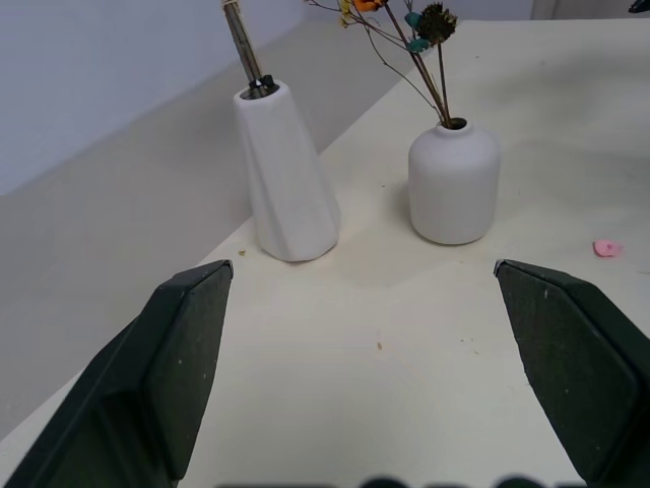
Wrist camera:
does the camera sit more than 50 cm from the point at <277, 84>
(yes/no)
no
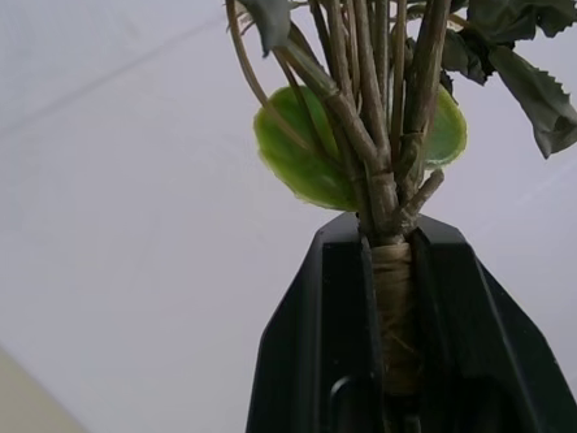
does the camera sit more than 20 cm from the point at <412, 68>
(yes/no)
no
